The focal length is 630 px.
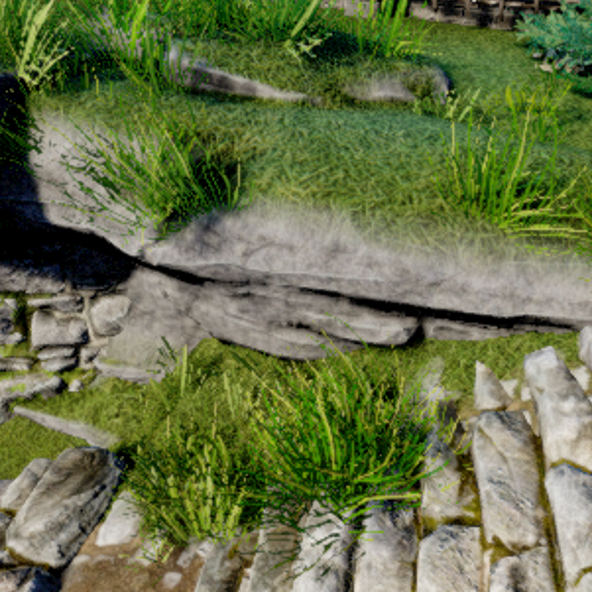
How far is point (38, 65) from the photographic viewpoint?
516 centimetres

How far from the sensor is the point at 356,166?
167 inches

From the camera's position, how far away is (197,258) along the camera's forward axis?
434 centimetres

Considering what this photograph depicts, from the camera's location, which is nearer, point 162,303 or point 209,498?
point 209,498

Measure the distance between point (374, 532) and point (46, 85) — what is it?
13.3ft

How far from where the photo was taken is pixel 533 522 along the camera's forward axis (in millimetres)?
3227

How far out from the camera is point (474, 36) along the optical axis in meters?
7.01

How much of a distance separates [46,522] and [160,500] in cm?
94

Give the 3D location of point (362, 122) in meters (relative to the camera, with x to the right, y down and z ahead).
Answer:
(0.53, -1.34, 4.68)

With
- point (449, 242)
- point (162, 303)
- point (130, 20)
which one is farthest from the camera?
point (130, 20)

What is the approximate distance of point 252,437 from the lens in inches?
193

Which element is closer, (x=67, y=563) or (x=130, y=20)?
(x=67, y=563)

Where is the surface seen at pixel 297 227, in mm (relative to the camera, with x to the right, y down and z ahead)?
(35, -455, 4012)

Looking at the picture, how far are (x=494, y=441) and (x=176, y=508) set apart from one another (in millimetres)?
2087

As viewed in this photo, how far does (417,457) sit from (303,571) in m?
0.85

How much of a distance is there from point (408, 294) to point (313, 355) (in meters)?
1.16

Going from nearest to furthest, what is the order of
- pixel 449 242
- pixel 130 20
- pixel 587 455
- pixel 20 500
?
pixel 587 455 → pixel 449 242 → pixel 20 500 → pixel 130 20

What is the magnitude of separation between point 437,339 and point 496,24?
4976 millimetres

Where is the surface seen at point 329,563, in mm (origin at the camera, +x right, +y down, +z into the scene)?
(217, 1446, 3673)

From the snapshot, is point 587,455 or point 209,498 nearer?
point 587,455

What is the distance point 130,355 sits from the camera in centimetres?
577

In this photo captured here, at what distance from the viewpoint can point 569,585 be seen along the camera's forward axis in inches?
113

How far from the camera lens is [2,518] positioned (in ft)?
16.1
